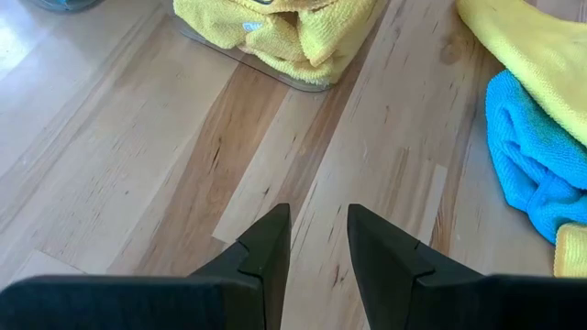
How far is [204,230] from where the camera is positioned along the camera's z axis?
180mm

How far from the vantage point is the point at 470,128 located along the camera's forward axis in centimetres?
22.4

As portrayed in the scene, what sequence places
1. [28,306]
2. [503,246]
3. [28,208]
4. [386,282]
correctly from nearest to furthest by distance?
[28,306] → [386,282] → [28,208] → [503,246]

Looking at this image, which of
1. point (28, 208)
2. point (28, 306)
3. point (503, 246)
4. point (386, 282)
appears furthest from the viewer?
point (503, 246)

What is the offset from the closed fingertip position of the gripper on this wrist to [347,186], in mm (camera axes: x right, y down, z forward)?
(24, -7, 89)

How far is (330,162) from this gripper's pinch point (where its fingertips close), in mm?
97

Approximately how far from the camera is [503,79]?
21.8 cm

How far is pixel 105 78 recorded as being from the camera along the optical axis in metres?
0.206

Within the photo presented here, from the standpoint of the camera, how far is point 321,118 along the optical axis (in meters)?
0.214

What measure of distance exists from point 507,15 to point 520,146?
0.134 meters

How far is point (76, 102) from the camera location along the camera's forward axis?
0.198 metres

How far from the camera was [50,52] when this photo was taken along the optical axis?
0.683 ft

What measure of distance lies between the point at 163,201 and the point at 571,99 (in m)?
0.273

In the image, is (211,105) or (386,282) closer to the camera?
(386,282)

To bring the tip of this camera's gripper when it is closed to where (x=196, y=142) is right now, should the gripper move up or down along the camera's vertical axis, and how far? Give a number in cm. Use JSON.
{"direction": "up", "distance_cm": 3.6}

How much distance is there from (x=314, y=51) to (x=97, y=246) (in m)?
0.171

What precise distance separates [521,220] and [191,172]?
0.744 ft

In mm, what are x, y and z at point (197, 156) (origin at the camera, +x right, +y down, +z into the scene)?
(-64, -8, 195)

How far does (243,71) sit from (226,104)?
3.1cm

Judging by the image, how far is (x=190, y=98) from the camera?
0.682 feet

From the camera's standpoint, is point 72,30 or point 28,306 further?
point 72,30

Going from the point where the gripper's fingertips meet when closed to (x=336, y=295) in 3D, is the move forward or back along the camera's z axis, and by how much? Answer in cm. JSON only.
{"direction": "forward", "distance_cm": 6.6}

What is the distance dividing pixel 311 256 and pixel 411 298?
0.409 feet

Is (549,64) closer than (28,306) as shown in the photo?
No

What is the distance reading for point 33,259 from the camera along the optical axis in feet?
0.540

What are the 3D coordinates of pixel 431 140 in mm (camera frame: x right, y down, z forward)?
(100, -20, 217)

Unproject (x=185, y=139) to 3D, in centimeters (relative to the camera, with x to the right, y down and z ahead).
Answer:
(-7.3, -1.9, 19.8)
